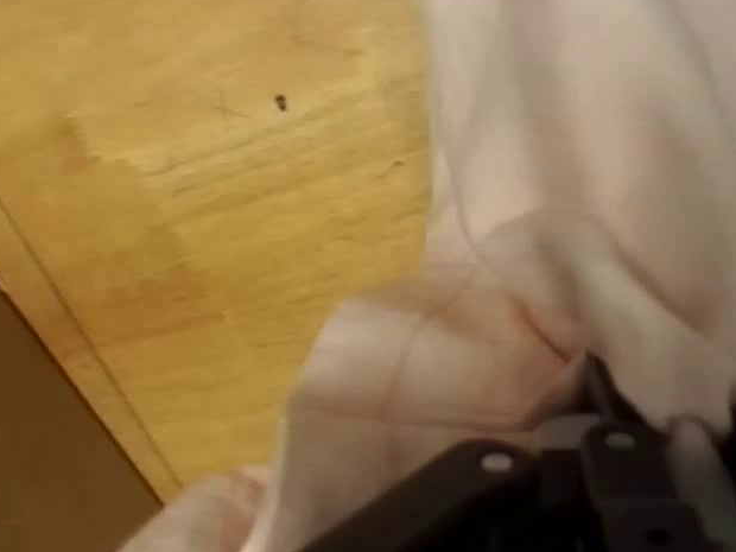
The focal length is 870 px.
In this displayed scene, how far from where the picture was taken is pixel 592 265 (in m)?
0.14

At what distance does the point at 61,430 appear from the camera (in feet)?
1.36

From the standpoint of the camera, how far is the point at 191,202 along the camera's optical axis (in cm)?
36.1

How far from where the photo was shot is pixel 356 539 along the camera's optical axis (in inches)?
4.11

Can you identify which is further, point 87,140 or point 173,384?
point 173,384

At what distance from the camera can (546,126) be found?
15.2 cm

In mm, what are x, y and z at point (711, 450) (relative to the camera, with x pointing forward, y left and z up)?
(129, -53, -27)

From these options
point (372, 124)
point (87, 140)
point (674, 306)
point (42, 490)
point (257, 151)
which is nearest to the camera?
point (674, 306)

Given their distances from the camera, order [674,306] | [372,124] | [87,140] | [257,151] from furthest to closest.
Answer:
[87,140]
[257,151]
[372,124]
[674,306]

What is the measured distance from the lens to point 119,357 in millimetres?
412

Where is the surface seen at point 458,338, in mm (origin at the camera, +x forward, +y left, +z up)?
(157, -17, -11)

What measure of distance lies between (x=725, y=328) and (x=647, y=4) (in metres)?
0.06

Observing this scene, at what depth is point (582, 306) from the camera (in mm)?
145

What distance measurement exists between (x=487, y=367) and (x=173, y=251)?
0.800 feet

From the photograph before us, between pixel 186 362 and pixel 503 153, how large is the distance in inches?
10.70

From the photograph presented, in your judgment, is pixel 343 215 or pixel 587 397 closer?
pixel 587 397

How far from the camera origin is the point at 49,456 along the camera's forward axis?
0.41 m

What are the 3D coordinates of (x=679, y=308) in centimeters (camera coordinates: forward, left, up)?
(14.2, -5.3, -0.5)

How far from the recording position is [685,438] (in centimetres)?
13.0

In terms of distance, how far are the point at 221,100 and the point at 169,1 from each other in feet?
0.12

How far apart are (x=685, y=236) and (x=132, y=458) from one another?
35.3 centimetres

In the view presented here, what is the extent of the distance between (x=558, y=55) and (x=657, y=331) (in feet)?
0.17

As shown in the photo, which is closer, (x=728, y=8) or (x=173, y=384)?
(x=728, y=8)
